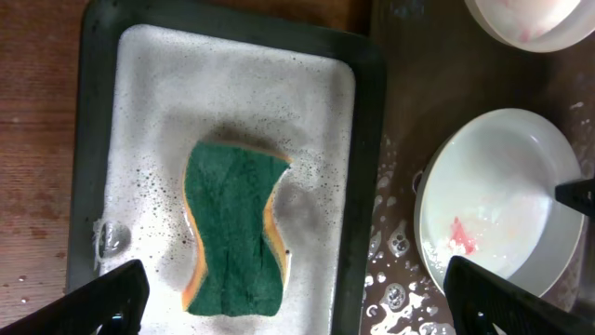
Is the robot's tool lined up with the sponge, allowing 3.5 cm of error?
A) No
B) Yes
=> A)
Does reaching the tray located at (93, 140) mean moving the hand left or right?
A) right
B) left
=> B)
Could you estimate how far the sponge is from the camera?
A) 28.7 cm
B) 19.8 cm
=> B)
How far to go forward till I'm level with the tray?
A) 6.2 cm
B) 11.3 cm
=> B)
